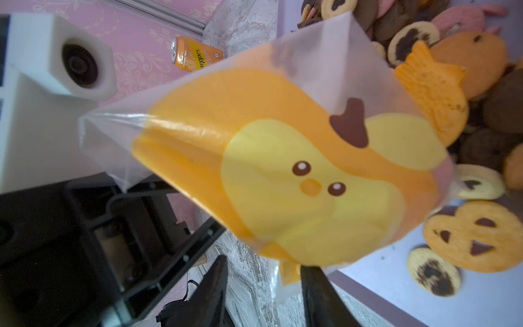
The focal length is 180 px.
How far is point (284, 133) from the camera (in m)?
0.07
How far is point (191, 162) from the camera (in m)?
0.06
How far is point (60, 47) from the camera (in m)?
0.08
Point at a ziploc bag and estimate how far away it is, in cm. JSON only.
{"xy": [291, 136], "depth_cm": 6.7}
